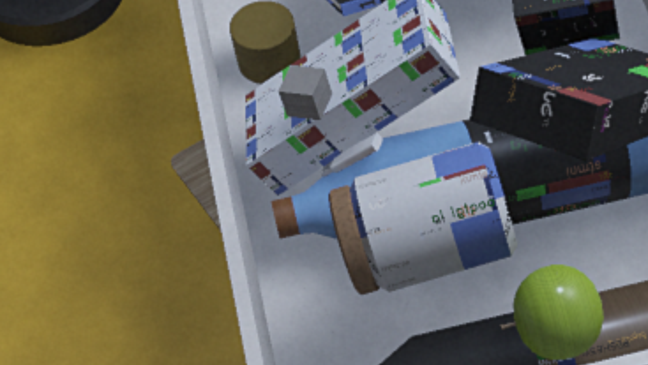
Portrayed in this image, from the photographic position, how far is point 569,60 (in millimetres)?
988

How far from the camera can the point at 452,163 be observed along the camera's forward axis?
91.6cm

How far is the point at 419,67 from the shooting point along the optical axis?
1021mm

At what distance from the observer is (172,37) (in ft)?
4.14

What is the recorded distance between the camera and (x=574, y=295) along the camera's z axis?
895mm

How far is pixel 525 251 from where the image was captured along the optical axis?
43.01 inches
